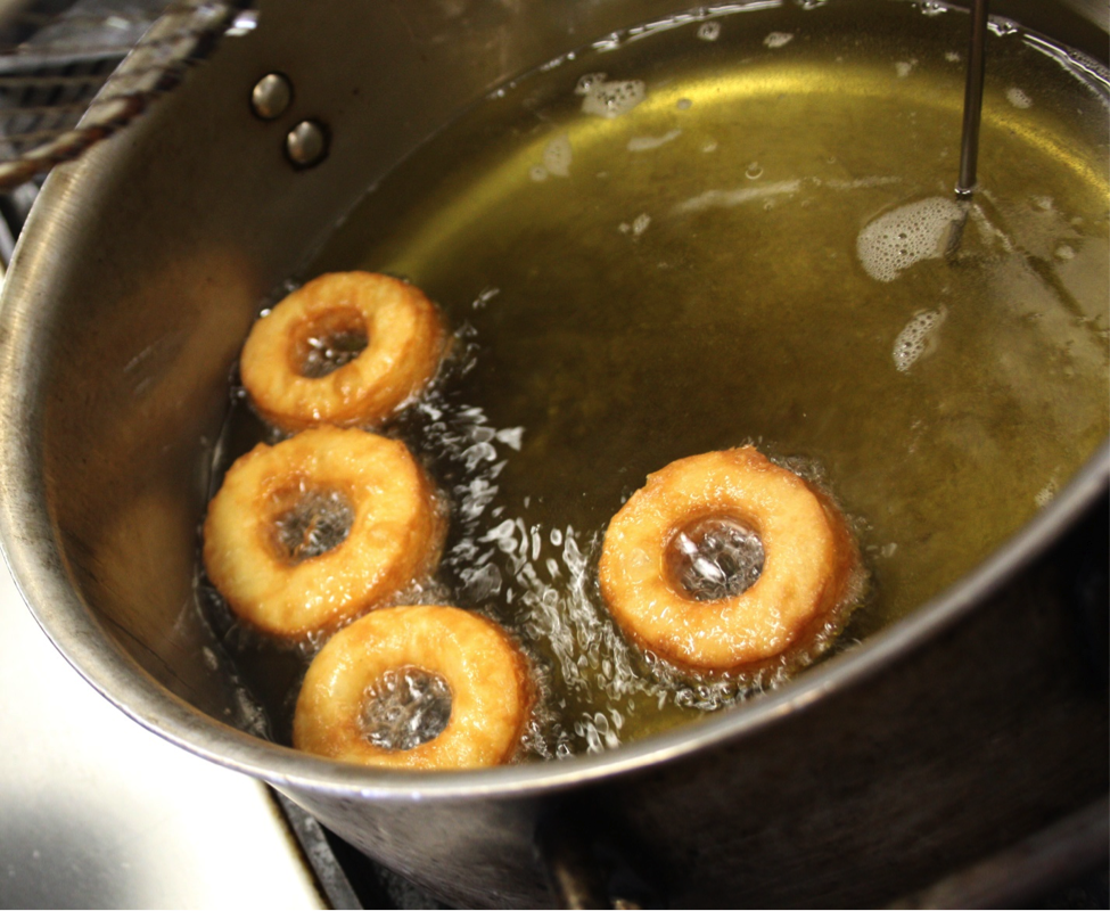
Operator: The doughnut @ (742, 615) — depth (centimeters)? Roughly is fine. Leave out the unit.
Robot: 51
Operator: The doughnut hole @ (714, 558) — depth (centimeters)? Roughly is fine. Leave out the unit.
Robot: 55
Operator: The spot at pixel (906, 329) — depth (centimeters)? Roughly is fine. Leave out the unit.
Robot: 58
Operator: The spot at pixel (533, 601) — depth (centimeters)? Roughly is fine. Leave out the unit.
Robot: 56
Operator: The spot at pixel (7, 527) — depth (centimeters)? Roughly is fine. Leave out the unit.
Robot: 49
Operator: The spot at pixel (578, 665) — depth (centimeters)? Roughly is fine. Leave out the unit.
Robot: 54
